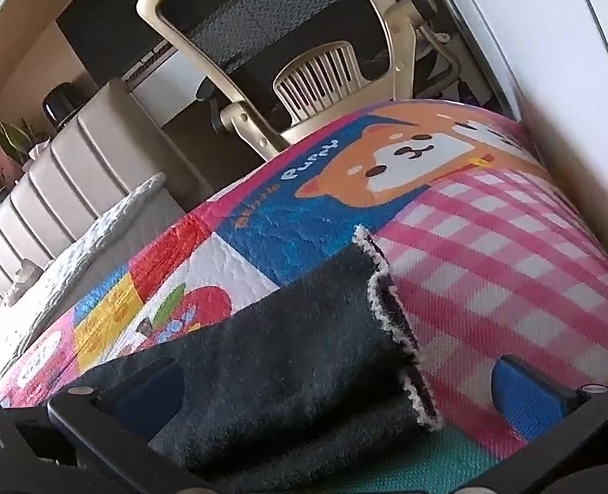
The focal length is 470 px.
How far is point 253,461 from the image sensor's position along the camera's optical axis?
169mm

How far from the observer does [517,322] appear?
0.162m

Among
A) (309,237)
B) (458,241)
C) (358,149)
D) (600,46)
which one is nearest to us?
(600,46)

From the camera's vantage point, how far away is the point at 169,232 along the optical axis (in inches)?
20.08

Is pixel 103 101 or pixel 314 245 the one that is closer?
pixel 314 245

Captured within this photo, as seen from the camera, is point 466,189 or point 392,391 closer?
point 392,391

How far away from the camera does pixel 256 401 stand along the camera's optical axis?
0.185 metres

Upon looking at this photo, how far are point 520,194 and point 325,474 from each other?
0.198 m

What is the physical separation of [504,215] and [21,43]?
215.6 cm

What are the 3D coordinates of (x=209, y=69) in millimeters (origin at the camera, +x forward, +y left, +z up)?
(1003, 214, 394)

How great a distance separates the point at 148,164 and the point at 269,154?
54.8 cm

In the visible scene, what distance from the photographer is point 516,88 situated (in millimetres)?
493

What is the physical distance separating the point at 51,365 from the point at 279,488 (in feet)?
1.344

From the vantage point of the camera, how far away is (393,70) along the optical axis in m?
0.863

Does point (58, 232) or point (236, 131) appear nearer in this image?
point (236, 131)

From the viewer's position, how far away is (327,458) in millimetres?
152

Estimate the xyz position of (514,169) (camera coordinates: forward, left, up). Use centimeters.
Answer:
(31.7, -15.1, 5.6)

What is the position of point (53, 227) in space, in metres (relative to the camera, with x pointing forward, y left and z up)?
(1.624, 0.944, 0.073)

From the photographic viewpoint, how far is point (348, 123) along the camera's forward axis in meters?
0.461

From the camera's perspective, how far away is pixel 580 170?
0.972ft

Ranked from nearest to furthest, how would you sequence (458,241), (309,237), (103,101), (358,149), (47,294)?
(458,241) < (309,237) < (358,149) < (47,294) < (103,101)

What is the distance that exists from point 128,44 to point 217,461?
1772 millimetres

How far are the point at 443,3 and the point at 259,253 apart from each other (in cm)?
79.5
